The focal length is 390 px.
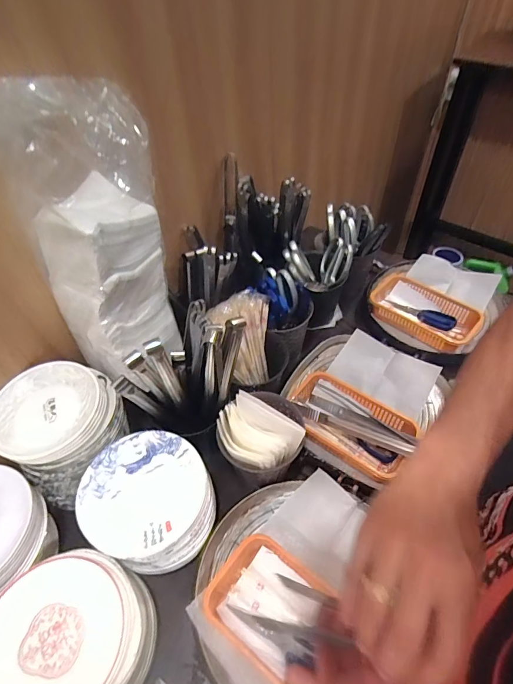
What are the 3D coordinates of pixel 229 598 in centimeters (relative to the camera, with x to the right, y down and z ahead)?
(-3.9, 37.1, 53.7)

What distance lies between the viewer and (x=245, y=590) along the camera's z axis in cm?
54.4

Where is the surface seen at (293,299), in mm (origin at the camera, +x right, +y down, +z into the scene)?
(76, -85, 793)

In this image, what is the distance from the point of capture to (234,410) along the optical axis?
60.9 centimetres

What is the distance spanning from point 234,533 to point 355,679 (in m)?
0.305

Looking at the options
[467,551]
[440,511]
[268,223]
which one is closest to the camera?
[467,551]

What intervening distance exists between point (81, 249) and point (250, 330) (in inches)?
12.40

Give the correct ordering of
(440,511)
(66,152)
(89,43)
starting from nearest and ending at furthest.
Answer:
(440,511), (66,152), (89,43)

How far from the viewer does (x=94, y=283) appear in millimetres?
522

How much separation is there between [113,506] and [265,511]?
0.782 feet

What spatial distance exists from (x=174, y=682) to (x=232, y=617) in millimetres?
112

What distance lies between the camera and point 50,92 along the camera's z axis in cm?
45.1

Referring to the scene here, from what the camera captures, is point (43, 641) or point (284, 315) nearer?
point (43, 641)

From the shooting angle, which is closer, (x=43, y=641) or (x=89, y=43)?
(x=43, y=641)

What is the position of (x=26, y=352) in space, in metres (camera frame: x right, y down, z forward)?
(-0.362, 0.017, 0.620)

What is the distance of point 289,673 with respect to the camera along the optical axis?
46.6 cm

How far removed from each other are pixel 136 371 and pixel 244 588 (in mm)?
352

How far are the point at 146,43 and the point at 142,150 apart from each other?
246 millimetres

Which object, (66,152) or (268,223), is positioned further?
(268,223)

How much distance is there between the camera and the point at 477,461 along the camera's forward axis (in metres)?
0.301

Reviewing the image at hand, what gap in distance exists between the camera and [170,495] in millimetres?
547

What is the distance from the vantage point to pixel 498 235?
164.3 centimetres

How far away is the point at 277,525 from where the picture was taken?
0.601 m
